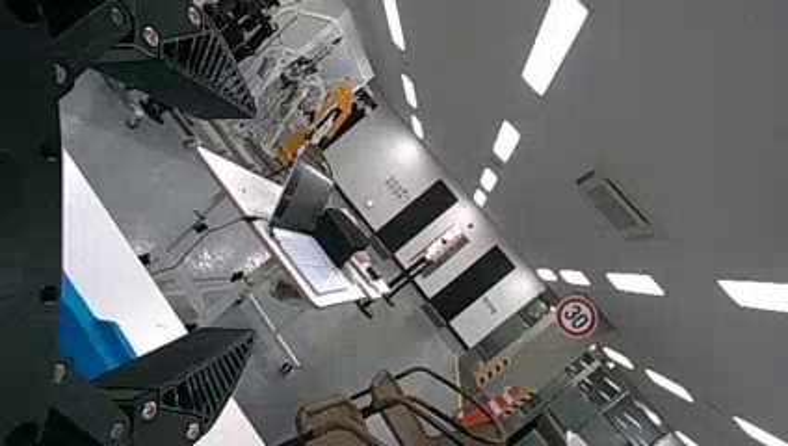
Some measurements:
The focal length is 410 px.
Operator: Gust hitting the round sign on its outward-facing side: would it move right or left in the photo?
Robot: Left.
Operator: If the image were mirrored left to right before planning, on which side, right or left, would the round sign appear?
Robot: Left.
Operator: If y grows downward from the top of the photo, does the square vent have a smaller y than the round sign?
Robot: Yes.
